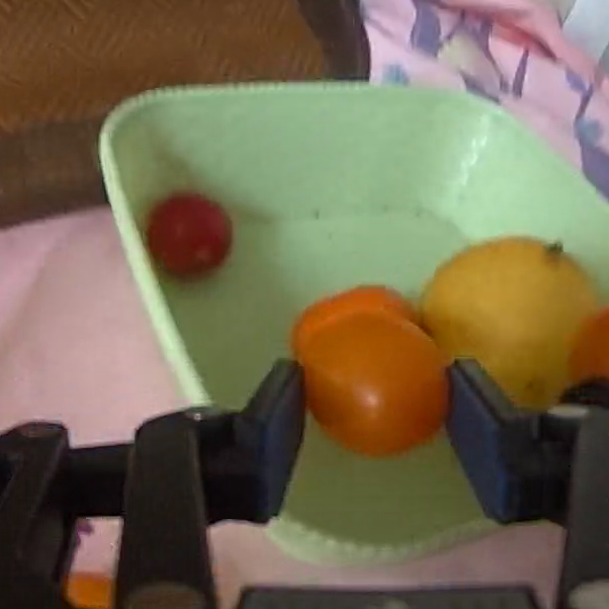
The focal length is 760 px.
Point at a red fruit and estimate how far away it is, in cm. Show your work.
Position in the image: (186, 235)
Opposite edges: (189, 192), (189, 278)
Span in the image = 278 − 192 = 86 px
True span ≈ 2.9 cm
Distance from the camera = focal length × true span / span in the image = 760 × 2.9 / 86 = 25.6 cm
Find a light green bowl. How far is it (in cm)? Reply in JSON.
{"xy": [344, 185], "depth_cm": 29.8}
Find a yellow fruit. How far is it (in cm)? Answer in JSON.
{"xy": [512, 303], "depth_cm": 20.9}
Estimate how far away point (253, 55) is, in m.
0.346
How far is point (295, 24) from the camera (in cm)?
36.6
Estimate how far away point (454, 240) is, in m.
0.311
